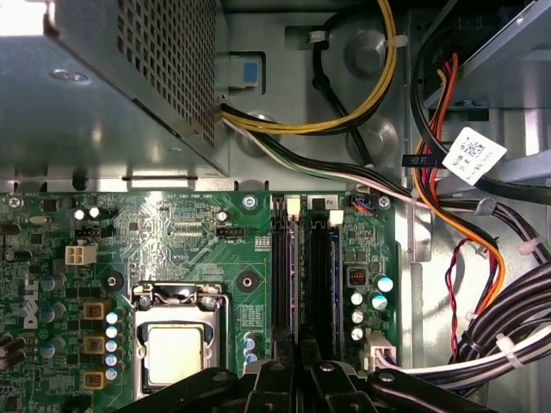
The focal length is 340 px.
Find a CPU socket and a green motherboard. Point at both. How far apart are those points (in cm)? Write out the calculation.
CPU socket: pixel (178, 333), depth ≈ 17.9 cm
Green motherboard: pixel (89, 261), depth ≈ 18.2 cm
Offset in the image plane ≈ 6.1 cm
Depth offset = 18.2 - 17.9 = 0.3 cm
Distance = √(offset in the image plane² + depth offset²) = √(6.1² + 0.3²) = 6.1 cm
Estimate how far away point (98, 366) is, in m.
0.182
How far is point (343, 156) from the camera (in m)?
0.194
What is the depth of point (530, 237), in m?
0.143
